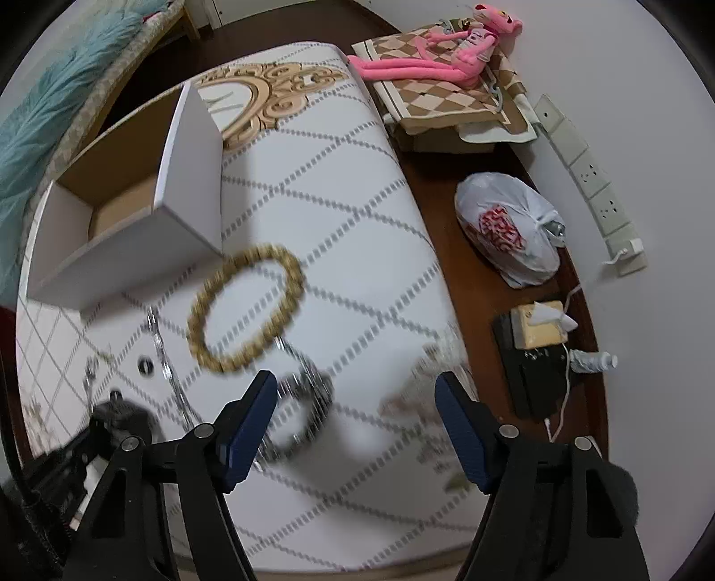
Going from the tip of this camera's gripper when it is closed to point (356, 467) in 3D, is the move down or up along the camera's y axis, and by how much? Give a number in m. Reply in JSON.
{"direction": "down", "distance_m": 0.056}

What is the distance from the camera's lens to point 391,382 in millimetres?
146

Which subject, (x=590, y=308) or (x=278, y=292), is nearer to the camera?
(x=278, y=292)

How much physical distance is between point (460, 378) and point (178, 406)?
0.583ft

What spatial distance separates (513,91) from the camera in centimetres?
43.5

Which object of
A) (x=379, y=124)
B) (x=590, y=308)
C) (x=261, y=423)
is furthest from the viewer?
(x=590, y=308)

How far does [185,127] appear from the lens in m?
0.117

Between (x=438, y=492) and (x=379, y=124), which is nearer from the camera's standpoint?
(x=438, y=492)

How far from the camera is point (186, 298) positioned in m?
0.159

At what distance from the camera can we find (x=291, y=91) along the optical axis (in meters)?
0.197

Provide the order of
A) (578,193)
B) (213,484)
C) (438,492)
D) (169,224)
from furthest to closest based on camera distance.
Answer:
(578,193)
(438,492)
(169,224)
(213,484)

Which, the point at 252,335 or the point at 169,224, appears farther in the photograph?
the point at 252,335

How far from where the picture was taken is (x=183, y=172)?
0.118 meters

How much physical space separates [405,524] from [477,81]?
2.754 ft

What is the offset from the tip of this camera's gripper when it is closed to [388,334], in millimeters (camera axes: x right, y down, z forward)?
(17, -20, 22)

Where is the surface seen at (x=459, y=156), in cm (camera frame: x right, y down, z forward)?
(29.9, -42.5, 67.3)

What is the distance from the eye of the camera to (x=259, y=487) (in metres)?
0.134

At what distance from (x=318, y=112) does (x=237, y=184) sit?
0.091m

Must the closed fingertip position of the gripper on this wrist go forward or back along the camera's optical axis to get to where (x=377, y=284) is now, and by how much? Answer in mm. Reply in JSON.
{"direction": "forward", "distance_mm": 28}

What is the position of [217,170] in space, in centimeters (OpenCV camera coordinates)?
(-10.4, -10.0, 17.1)

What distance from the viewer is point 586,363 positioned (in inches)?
18.28

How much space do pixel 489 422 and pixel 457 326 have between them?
0.289 feet

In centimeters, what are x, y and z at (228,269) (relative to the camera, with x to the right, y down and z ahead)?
(-8.0, -2.2, 16.0)

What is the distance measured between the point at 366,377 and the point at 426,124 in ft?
1.761

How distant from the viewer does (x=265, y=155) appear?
0.589 feet

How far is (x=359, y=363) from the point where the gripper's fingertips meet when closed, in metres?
0.020

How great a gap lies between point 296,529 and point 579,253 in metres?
0.730
